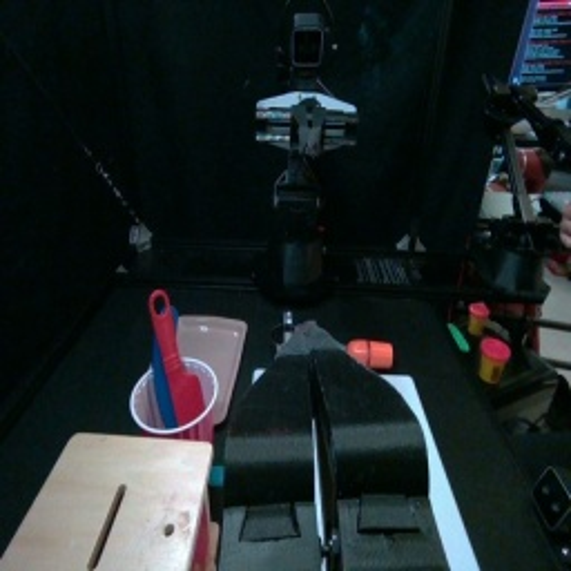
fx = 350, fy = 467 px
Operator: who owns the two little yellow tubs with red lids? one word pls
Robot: Unknown
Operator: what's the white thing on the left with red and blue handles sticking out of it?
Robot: It's a white plastic cup or tub holding the red and blue utensils.
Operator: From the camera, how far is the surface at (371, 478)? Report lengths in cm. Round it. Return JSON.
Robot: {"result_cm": 7}
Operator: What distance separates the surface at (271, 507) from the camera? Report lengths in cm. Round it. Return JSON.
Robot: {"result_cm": 7}
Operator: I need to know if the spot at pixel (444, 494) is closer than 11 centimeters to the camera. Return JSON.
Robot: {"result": true}
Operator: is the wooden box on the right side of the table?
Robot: No, the wooden box is at the lower left.
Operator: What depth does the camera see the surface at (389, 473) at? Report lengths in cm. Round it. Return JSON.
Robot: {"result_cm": 7}
